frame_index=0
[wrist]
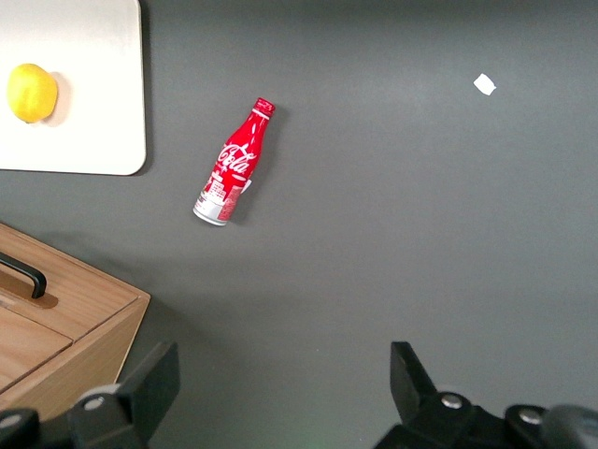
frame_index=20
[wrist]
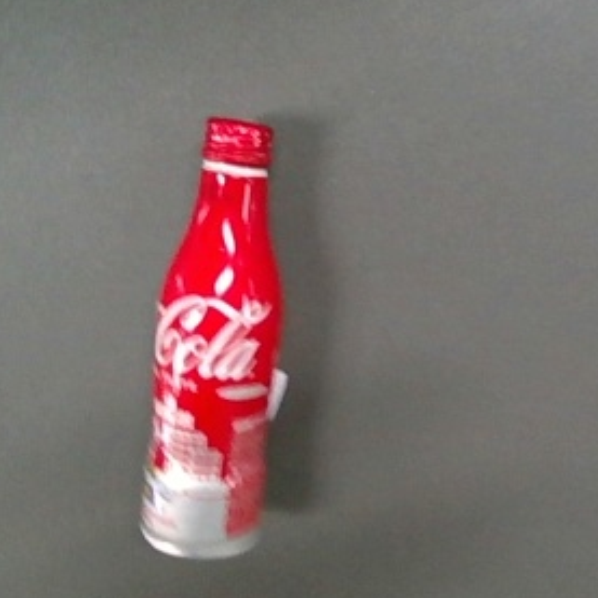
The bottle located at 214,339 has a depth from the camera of 336 mm.
